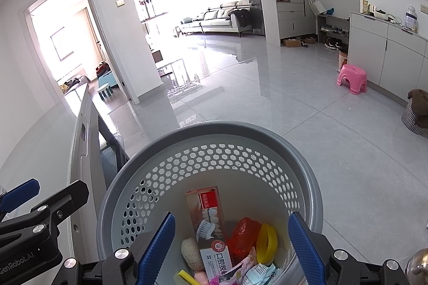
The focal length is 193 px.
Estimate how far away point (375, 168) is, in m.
0.965
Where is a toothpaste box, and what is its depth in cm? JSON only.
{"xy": [208, 229], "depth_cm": 31.5}
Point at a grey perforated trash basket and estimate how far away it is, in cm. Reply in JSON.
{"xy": [309, 173], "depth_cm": 18.7}
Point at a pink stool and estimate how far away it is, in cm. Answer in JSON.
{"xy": [353, 77], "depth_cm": 144.2}
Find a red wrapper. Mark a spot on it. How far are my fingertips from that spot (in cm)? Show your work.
Where the fingertips would meet: pixel (233, 223), depth ≈ 12.9 cm
Red wrapper: pixel (245, 236), depth ≈ 33.1 cm
Ahead = object depth − fingertip depth = 33.1 − 12.9 = 20.2 cm
Right of the fingertips ≈ 2.2 cm
Down from the fingertips ≈ 8.1 cm
Total distance = √(ahead² + right² + down²) = √(20.2² + 2.2² + 8.1²) = 21.9 cm
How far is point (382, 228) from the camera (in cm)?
73.3
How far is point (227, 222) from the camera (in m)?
0.347
